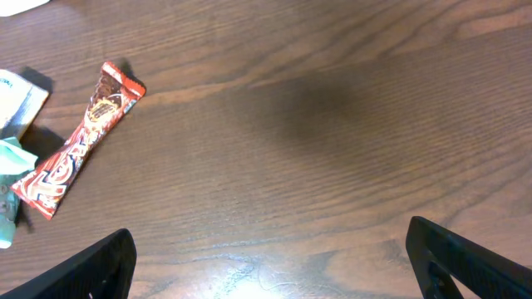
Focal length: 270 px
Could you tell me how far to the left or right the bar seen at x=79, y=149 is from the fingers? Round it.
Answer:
Left 20 centimetres.
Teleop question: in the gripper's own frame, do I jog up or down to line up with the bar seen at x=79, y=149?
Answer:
Down.
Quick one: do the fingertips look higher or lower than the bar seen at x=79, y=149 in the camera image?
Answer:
Lower.
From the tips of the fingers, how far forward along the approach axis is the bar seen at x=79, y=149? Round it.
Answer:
Approx. 19 centimetres.
